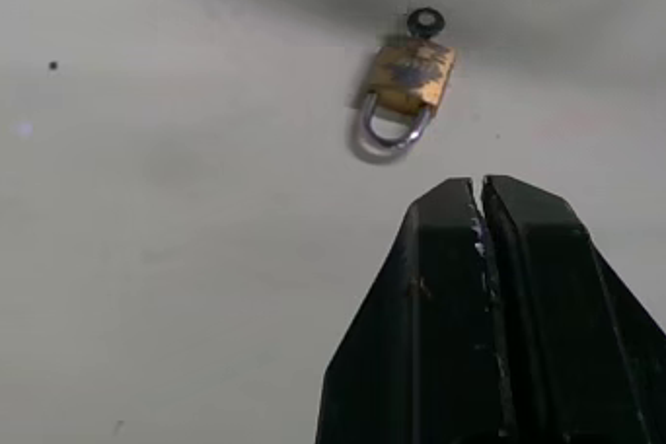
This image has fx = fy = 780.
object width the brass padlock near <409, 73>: 2 cm.
